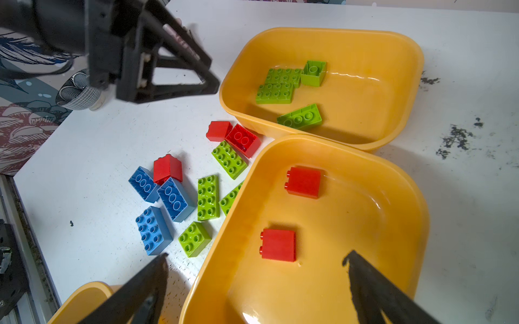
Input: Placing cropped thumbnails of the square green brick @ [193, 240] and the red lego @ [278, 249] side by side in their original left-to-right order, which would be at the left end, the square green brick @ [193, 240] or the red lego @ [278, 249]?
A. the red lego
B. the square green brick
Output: B. the square green brick
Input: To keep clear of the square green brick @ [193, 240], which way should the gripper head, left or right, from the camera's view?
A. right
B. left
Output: A. right
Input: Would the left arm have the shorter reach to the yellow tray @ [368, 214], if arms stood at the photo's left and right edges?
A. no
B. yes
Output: A. no
